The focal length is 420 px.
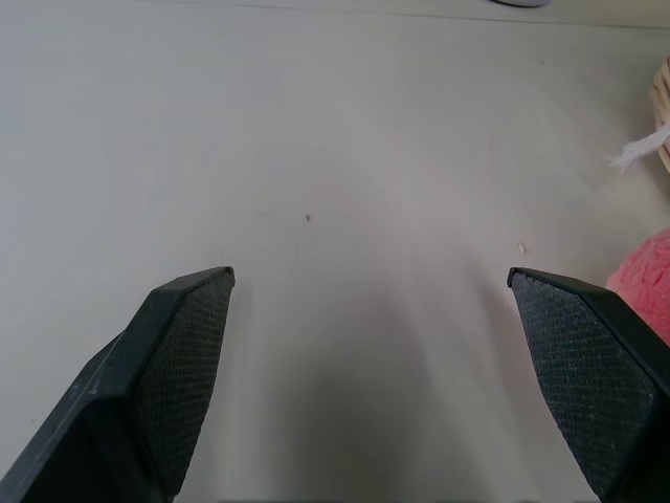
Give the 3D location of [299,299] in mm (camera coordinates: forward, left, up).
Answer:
(133, 11, -15)

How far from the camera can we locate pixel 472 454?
0.367ft

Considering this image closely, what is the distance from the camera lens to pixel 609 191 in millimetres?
194

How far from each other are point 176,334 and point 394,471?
0.070m

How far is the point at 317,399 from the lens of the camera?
4.46 inches

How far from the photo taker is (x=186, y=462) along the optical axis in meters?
0.071

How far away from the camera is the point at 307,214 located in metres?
0.154

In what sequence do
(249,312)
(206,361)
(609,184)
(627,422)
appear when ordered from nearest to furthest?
(627,422) → (206,361) → (249,312) → (609,184)

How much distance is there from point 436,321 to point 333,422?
4.9cm

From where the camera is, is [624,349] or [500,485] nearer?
[624,349]

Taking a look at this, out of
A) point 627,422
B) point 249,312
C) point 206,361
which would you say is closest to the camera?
point 627,422

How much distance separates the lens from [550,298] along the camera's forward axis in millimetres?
85

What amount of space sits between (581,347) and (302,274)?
0.086 metres

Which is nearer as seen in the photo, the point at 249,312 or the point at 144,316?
the point at 144,316

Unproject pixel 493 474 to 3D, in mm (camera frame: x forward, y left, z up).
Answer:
(109, -42, -59)

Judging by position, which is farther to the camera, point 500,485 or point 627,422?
point 500,485

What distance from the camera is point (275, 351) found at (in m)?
0.119

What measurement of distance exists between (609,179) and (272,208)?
0.164 m

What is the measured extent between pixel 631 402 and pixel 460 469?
0.203ft

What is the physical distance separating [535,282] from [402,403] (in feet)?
0.170

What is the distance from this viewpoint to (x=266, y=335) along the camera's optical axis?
0.122 m

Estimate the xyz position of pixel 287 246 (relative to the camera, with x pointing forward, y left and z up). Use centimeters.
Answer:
(14.5, 1.7, 0.2)

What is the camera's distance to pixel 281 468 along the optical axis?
0.100 metres
